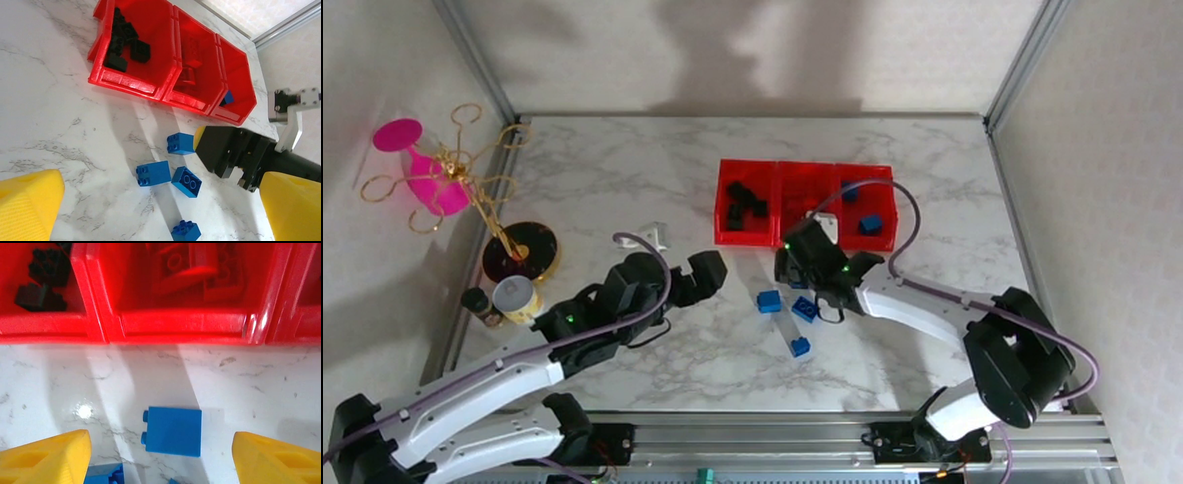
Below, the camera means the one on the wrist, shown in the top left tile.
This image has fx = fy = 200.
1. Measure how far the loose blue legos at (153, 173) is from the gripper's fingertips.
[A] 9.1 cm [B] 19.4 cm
[B] 19.4 cm
